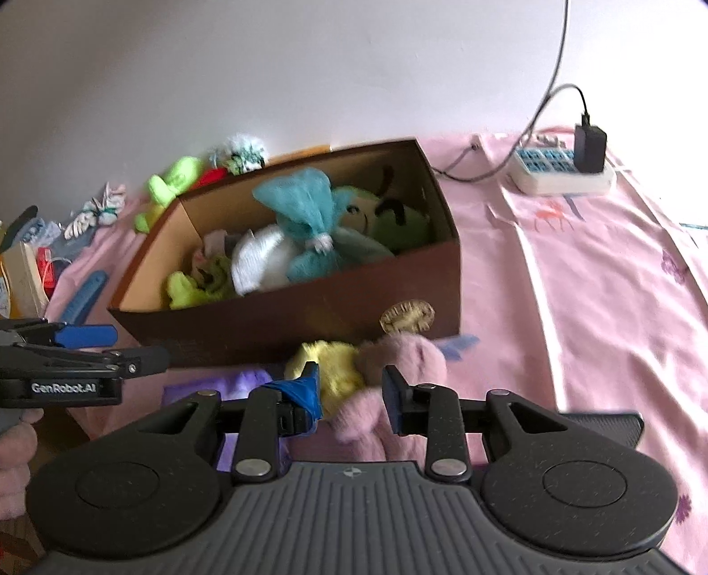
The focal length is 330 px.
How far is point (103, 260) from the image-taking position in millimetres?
565

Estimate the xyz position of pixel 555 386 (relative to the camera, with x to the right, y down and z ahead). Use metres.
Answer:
(0.164, 0.081, 0.228)

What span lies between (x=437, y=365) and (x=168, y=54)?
722mm

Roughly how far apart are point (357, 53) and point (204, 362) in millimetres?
548

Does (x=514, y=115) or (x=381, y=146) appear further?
(x=514, y=115)

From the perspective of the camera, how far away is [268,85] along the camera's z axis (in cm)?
53.7

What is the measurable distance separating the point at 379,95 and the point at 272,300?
49.4 cm

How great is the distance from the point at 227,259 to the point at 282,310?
0.426 ft

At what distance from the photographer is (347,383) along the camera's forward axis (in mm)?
240

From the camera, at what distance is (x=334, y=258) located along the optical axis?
11.96 inches

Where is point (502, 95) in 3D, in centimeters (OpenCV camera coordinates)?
(28.3, -36.5, 51.3)

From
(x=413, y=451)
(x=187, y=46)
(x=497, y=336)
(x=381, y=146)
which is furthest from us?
(x=187, y=46)

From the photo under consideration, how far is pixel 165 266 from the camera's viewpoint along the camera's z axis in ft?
1.184

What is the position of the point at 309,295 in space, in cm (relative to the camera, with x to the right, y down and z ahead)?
(-3.0, 0.5, 23.0)

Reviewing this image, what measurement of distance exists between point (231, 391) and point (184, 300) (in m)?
0.149

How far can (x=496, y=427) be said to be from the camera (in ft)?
0.239

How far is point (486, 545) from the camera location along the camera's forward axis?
0.036m

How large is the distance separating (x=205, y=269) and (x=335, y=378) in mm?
228

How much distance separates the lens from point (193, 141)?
0.624 metres

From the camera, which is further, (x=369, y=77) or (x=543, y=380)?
(x=369, y=77)

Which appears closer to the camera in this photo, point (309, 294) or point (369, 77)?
point (309, 294)

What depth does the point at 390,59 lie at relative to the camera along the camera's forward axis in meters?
0.493

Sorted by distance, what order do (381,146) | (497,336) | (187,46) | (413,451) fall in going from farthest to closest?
(187,46), (381,146), (497,336), (413,451)
